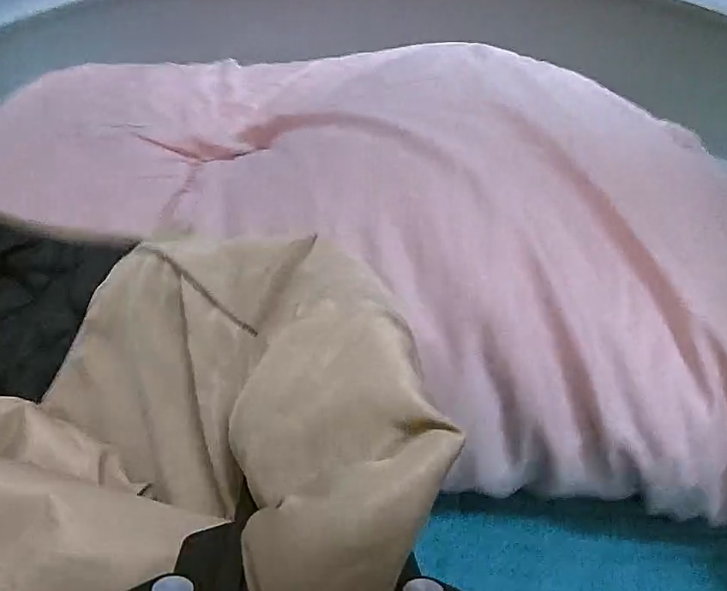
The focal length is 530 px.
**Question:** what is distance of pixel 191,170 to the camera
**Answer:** Approximately 39.7 cm.

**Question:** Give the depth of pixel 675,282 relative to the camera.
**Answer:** I'd say 28.7 cm.

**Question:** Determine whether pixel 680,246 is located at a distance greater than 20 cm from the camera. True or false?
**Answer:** true

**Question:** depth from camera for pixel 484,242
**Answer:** Looks like 30.0 cm.

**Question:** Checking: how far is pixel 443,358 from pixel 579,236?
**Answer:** Just about 11.1 cm.

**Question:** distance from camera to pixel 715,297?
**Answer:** Around 28.3 cm.

